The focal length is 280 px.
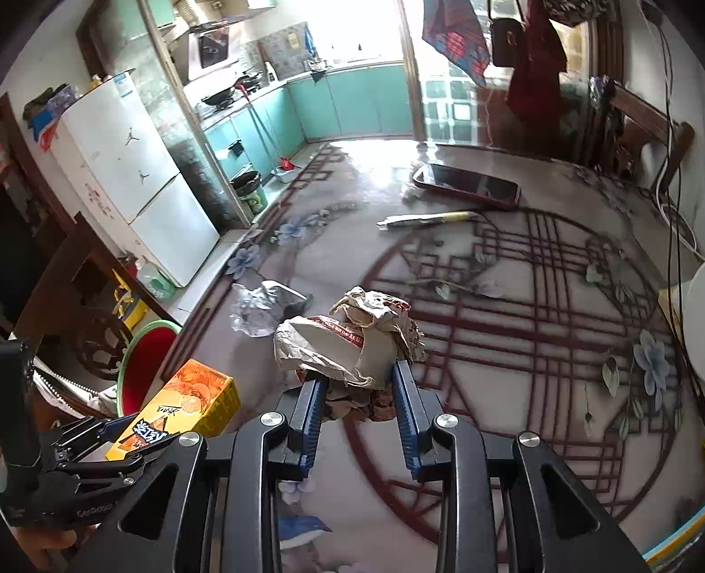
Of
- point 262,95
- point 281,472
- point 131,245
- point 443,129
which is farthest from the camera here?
point 262,95

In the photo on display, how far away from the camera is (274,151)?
2.152m

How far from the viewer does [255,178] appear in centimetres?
179.9

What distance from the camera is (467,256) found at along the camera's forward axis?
1.025 ft

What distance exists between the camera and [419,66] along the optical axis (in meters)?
0.749

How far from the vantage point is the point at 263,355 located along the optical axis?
29.0 cm

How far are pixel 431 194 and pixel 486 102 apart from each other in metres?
0.727

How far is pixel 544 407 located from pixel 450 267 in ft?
0.614

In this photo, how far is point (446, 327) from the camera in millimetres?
263

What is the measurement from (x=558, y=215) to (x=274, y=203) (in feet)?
1.593

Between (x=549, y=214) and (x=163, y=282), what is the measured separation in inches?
78.15

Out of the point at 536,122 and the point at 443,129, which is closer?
the point at 536,122

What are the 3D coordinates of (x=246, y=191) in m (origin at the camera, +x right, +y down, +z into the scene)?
(-0.754, -0.676, 1.785)

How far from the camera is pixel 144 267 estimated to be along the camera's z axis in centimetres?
147.0

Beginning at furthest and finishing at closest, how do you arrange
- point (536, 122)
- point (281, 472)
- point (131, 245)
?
1. point (131, 245)
2. point (536, 122)
3. point (281, 472)

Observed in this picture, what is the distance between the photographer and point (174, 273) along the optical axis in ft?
5.053

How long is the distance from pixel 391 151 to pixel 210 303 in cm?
44.4

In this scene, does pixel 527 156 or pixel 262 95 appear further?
pixel 262 95

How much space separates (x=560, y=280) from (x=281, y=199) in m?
0.473

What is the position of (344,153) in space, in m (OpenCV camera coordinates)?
(-0.017, -0.294, 0.561)

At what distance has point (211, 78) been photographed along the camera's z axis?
71.82 inches

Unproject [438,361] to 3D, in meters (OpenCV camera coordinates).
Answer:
(0.080, 0.070, 0.243)

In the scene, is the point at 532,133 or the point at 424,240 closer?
the point at 424,240
